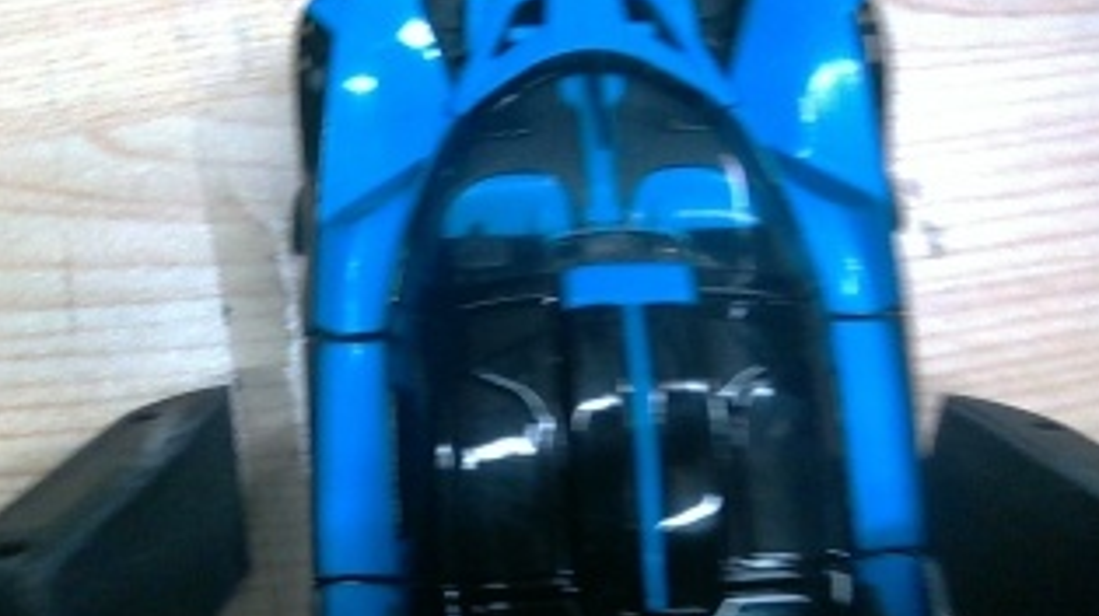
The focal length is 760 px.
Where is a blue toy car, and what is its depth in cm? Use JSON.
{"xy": [628, 607], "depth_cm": 6.5}
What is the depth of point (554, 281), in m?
0.070
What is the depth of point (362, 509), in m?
0.068
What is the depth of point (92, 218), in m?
0.107
